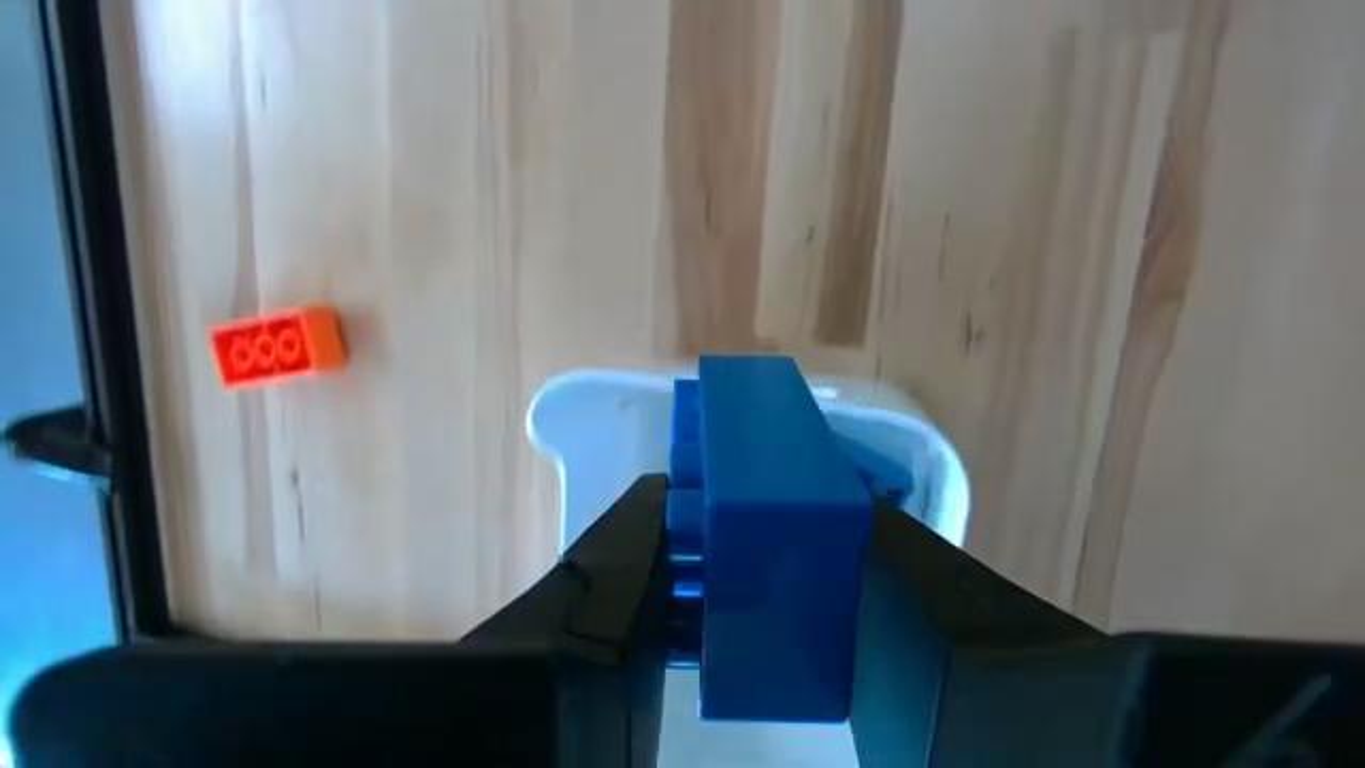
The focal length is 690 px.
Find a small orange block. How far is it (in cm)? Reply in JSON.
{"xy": [271, 348], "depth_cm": 34.3}
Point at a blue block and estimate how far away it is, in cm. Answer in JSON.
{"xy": [783, 491], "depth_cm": 8.0}
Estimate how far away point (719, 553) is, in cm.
7.8
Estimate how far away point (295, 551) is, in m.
0.39
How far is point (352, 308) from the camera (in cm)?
33.8
